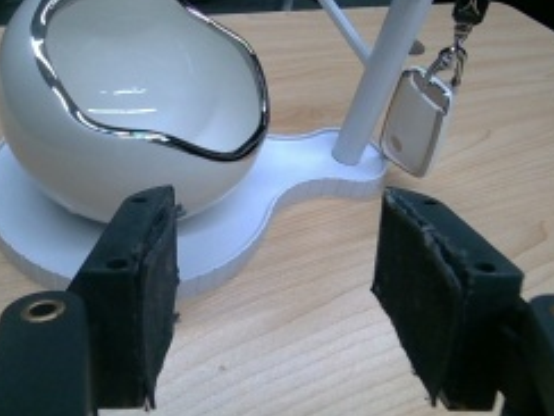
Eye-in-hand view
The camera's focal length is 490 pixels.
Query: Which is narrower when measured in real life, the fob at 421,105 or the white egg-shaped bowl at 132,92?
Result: The fob
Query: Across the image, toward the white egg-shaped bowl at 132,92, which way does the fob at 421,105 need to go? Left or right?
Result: Left
